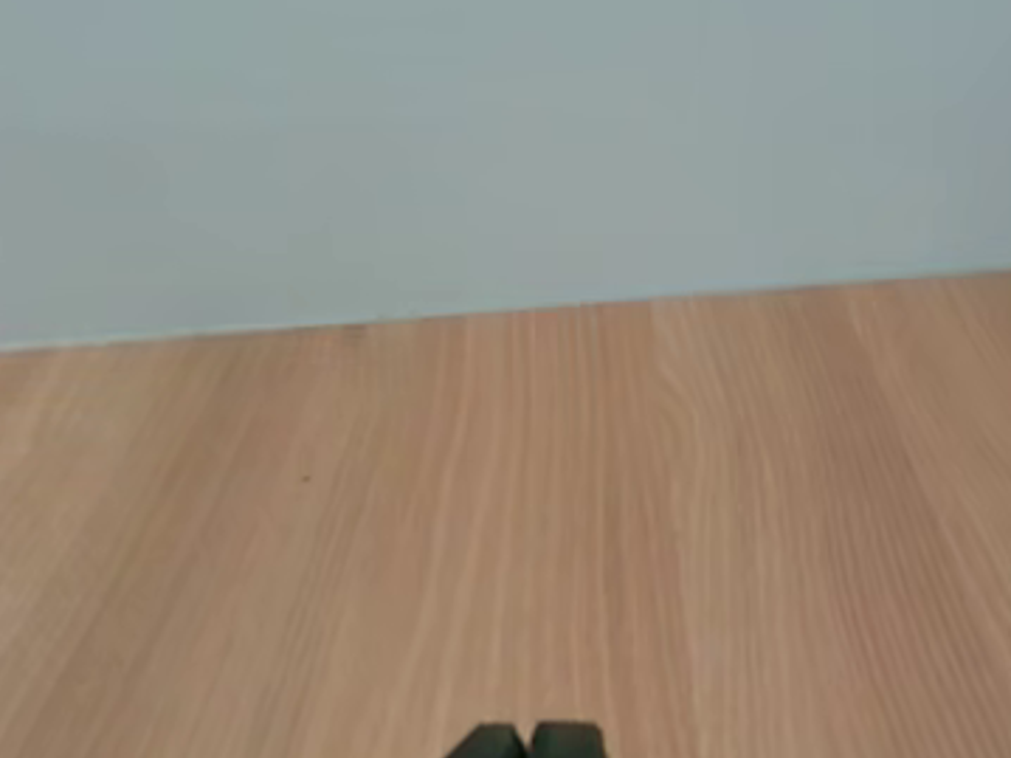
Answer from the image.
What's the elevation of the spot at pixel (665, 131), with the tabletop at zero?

About 0.074 metres

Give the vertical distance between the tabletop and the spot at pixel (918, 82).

About 0.086 metres

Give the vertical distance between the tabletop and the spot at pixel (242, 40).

About 0.123 metres

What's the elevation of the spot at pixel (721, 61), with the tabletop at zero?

About 0.101 metres

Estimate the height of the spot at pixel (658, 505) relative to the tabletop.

About 0.000 metres

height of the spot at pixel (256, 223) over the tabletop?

About 0.049 metres

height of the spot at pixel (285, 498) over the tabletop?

About 0.000 metres

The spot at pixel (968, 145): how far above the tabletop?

About 0.058 metres

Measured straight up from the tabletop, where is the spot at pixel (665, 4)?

About 0.124 metres

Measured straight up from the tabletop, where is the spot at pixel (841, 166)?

About 0.053 metres

